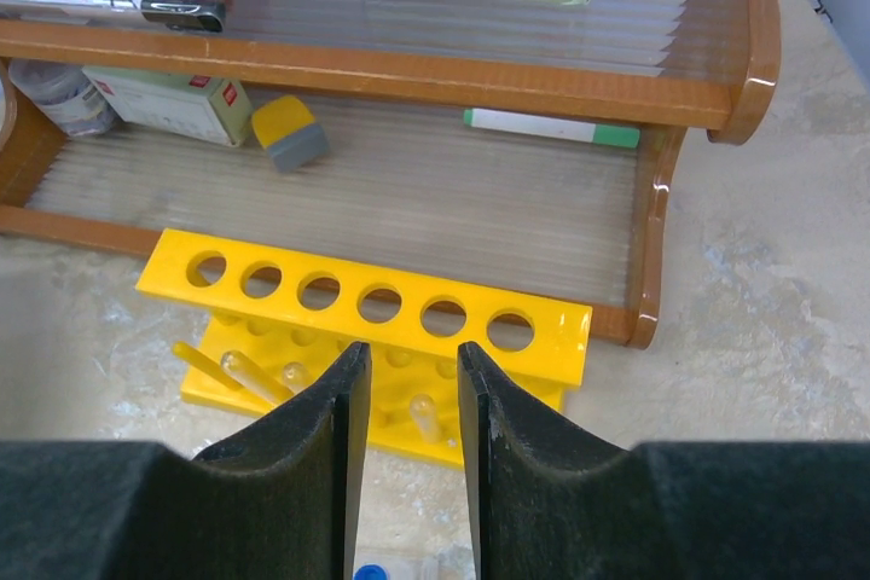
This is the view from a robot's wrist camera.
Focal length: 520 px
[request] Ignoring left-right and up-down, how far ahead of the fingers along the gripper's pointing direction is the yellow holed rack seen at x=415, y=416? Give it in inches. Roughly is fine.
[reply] 1 inch.
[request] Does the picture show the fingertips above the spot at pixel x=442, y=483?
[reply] Yes.
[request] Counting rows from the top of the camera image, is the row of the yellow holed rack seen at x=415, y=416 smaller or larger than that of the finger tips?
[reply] The row number is larger for the yellow holed rack seen at x=415, y=416.
